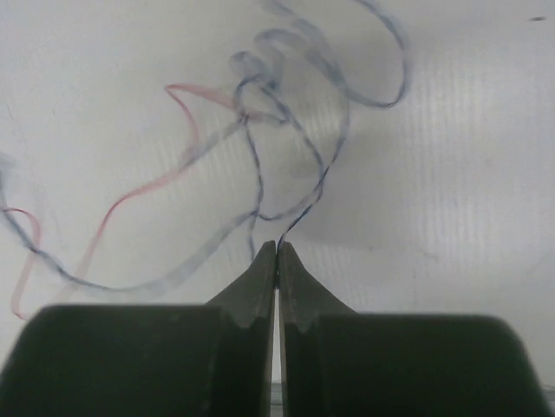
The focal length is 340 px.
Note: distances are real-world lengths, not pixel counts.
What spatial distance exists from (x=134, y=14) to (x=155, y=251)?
134mm

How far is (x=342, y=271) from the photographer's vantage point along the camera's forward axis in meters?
0.19

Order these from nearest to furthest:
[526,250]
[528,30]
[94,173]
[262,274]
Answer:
[262,274] → [528,30] → [526,250] → [94,173]

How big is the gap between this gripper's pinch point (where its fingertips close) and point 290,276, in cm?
4.8

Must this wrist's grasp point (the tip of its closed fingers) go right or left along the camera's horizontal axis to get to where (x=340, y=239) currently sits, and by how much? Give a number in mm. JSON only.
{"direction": "right", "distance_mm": 35}

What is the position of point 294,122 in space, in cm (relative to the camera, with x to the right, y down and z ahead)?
(0.8, -4.6, 17.2)

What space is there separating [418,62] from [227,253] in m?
0.14

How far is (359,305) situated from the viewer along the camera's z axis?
19.0cm

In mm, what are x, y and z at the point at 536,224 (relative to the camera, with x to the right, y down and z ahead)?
(121, 5, 157)

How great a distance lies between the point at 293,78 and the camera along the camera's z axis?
0.17 meters

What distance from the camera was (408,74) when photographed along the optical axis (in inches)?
6.03

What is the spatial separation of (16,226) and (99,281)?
0.241 feet

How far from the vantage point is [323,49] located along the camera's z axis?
15.9cm

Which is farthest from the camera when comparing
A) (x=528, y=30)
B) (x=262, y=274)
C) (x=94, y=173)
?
(x=94, y=173)

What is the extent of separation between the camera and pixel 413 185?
0.17 m

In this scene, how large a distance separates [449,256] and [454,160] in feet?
0.16

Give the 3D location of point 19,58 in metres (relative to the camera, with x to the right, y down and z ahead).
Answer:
(-0.155, -0.092, 0.201)

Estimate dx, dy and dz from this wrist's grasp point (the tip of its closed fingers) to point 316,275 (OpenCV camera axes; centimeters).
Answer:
(2.3, 1.8, 4.2)

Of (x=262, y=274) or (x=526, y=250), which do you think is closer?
(x=262, y=274)

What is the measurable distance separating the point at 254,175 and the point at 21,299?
216 millimetres

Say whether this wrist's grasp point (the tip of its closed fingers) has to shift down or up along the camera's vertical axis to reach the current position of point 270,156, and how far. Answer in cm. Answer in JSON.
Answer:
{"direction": "up", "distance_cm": 4.7}

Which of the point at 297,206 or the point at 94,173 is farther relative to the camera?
the point at 94,173

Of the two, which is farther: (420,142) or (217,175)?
(217,175)

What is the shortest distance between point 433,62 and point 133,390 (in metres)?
0.17

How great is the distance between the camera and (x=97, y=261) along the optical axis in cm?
22.8

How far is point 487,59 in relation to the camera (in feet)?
0.47

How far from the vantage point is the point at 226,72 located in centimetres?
17.3
